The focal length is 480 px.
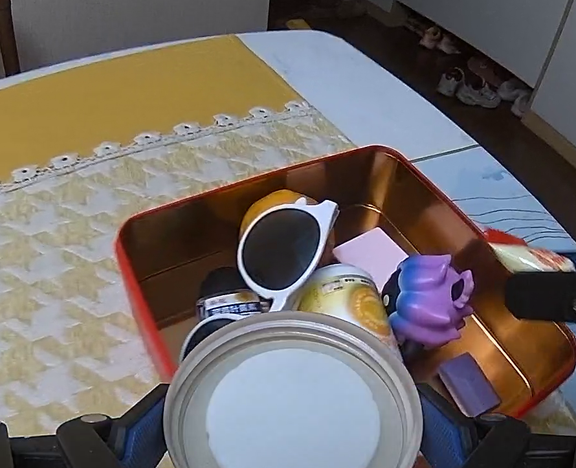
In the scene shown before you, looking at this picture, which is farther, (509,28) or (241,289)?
(509,28)

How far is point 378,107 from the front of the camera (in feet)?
1.540

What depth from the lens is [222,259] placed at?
30.0 centimetres

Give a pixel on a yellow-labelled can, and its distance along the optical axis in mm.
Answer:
(353, 300), 233 mm

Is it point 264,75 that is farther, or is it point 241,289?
point 264,75

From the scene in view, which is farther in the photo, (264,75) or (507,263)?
(264,75)

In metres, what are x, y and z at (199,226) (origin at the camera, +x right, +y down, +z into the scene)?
(-0.051, -0.004, 0.276)

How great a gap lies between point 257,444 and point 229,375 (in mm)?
22

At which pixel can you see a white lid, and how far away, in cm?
(290, 421), 12.9 cm

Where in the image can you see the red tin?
(142, 261)

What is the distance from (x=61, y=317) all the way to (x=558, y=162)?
6.723ft

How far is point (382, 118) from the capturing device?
1.495 feet

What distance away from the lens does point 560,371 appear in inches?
8.22

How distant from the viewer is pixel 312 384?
5.36 inches

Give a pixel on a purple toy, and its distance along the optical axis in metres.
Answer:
(429,297), 0.238 metres

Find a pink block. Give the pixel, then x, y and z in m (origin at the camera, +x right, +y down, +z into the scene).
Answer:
(371, 252), at (0.053, 0.011, 0.304)

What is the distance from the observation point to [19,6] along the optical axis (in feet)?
3.059

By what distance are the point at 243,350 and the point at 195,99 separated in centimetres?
34.7

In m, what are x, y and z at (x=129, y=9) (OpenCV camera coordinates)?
(-0.401, -0.578, 1.096)

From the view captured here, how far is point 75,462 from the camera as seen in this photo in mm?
76

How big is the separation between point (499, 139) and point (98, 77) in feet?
5.884

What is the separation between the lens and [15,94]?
0.432 m
